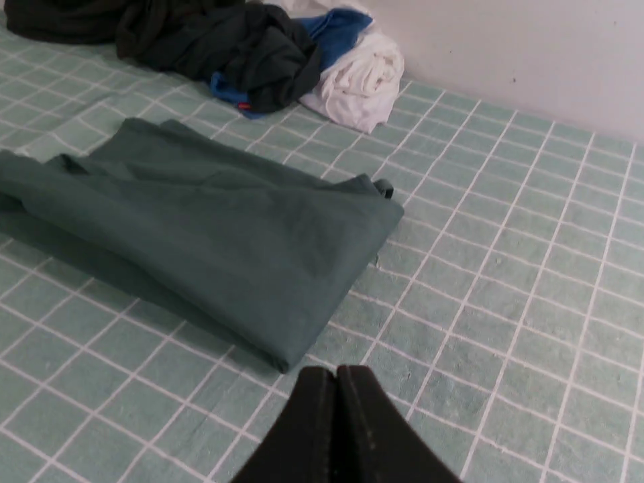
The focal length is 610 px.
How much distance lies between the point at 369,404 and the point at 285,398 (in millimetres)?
368

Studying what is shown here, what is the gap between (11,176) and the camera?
0.529 metres

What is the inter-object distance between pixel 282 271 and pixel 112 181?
0.216m

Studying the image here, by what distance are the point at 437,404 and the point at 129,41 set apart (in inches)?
24.70

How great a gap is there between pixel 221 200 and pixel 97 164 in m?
0.148

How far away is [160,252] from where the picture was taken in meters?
0.495

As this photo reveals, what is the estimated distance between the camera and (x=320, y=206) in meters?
0.564

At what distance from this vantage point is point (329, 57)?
0.803 metres

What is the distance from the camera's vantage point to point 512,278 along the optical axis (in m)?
0.572

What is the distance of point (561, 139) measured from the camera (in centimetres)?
77.6

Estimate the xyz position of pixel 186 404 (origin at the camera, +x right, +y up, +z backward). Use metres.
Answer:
(-0.099, -0.119, -0.442)

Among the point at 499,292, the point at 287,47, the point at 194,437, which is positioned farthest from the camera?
the point at 287,47

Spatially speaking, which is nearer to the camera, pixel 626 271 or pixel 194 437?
pixel 194 437

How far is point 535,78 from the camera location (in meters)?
0.792

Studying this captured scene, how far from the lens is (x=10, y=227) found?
54.3 cm

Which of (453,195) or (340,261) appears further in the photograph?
(453,195)

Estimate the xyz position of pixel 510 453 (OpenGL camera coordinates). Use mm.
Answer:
(134, -151, -432)

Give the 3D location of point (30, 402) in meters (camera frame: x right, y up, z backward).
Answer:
(-0.210, -0.117, -0.437)

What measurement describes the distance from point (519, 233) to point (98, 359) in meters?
0.417

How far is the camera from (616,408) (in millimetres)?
469

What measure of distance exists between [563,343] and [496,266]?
0.326ft

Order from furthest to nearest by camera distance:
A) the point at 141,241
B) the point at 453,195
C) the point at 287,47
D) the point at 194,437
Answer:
1. the point at 287,47
2. the point at 453,195
3. the point at 141,241
4. the point at 194,437
